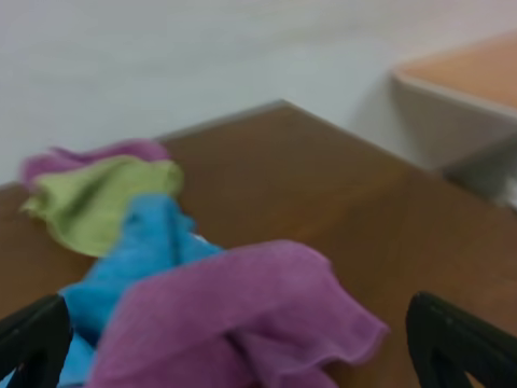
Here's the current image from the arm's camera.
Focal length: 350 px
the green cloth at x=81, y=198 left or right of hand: Left.
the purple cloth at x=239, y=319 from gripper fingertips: 20.6 cm.
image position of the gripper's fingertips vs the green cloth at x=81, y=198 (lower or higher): Lower.
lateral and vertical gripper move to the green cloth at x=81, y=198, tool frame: Left by 17.4 cm, down by 9.9 cm.
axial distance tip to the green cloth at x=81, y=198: 28.3 cm.
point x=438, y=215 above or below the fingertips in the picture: Above.
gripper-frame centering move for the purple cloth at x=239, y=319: Right by 0.5 cm, down by 14.4 cm.
